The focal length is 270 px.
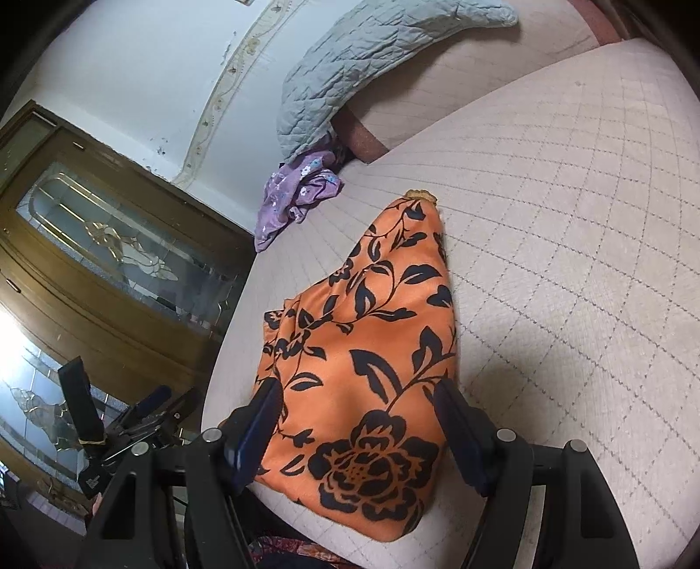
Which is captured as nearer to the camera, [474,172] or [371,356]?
[371,356]

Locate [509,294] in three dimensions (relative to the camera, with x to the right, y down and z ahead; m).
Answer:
(0.121, -0.010, 0.185)

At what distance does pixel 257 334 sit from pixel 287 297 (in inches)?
4.67

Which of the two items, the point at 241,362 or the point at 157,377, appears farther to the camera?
the point at 157,377

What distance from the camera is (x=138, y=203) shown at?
92.3cm

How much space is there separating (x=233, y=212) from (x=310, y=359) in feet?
4.377

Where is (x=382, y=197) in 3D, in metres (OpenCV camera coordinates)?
(0.048, -0.189, 0.433)

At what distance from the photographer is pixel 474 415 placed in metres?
0.082

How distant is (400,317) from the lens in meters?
0.201

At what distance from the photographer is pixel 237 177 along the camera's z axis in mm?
1106

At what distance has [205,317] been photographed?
43.52 inches

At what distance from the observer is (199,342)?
1063 millimetres

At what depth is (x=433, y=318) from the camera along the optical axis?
0.186 metres

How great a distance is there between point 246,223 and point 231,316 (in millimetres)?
505

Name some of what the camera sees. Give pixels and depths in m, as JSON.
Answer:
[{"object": "orange floral garment", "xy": [372, 350], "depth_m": 0.185}]

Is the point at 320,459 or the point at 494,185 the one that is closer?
the point at 320,459

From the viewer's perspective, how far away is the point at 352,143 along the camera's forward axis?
1.961 feet

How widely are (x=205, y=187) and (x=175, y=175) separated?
19.4 cm
